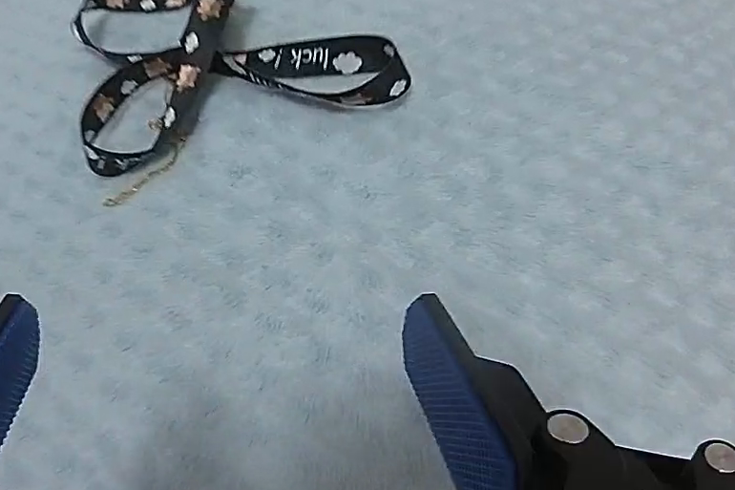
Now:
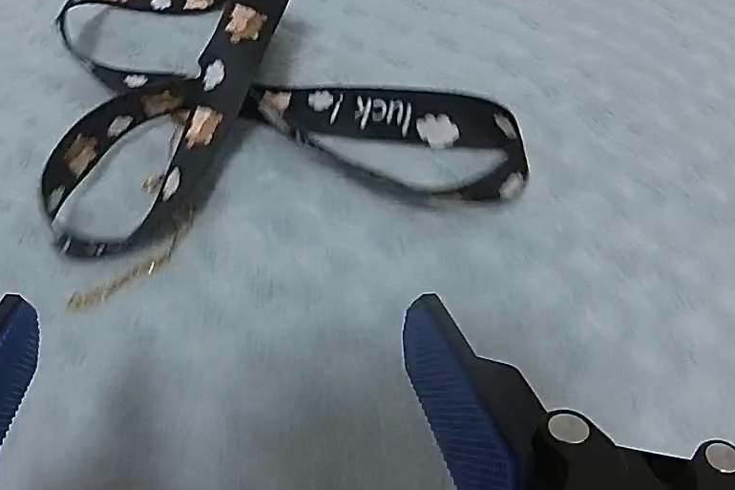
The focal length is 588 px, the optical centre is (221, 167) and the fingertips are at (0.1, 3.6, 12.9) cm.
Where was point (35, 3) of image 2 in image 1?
[48, 18]
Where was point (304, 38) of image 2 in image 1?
[253, 17]
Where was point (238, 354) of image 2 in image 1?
[225, 215]
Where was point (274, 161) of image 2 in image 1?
[237, 96]
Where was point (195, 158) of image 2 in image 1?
[184, 98]
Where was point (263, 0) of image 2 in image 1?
out of view
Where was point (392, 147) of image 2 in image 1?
[317, 78]
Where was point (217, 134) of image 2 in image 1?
[197, 81]
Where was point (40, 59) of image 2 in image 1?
[60, 55]
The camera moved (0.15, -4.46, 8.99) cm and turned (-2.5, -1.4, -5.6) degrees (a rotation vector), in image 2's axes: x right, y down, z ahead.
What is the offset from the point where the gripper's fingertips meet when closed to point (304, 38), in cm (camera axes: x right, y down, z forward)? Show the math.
Match in image 1: (253, 17)
Lens distortion: small
Corrected for the turn = (253, 17) rotated by (2.5, 1.4, 5.6) degrees = (284, -6)
Shift in y = -6 - 38 = -44 px
Pixels from centre = -6 - 167 = -173 px
Depth = (focal length * move down - pixels from centre * move ahead) / shift = (588 * (-4.46) - (-173) * 8.99) / (-44) = (-2622.48 - (-1555.27)) / (-44) = -1067.21 / (-44) = 24.3 cm
Right of the camera = (x - centre x) * depth / focal length = (304 - 221) * 24.3 / 588 = 3.4 cm
Down from the camera = (y - centre y) * depth / focal length = (38 - 167) * 24.3 / 588 = -5.3 cm
Offset = (right, down, depth) - fingertips = (3.4, -5.3, 24.3) - (0.1, 3.6, 12.9) = (3.3, -8.9, 11.4) cm
Is that point where the fingertips would close? no
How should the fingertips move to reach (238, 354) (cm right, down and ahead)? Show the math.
Match in image 1: (225, 215)
Lens distortion: small
Corrected for the turn = (225, 215) rotated by (2.5, 1.4, 5.6) degrees = (236, 190)
Shift in y = 190 - 354 = -164 px
Pixels from centre = 190 - 167 = 23 px
Depth = (focal length * move down - pixels from centre * move ahead) / shift = (588 * (-4.46) - 23 * 8.99) / (-164) = (-2622.48 - 206.77) / (-164) = -2829.25 / (-164) = 17.3 cm
Right of the camera ≈ 0.5 cm
Down from the camera ≈ 5.7 cm
Offset = (right, down, depth) - fingertips = (0.5, 5.7, 17.3) - (0.1, 3.6, 12.9) = (0.4, 2.1, 4.4) cm
Is that point where the fingertips would close? no
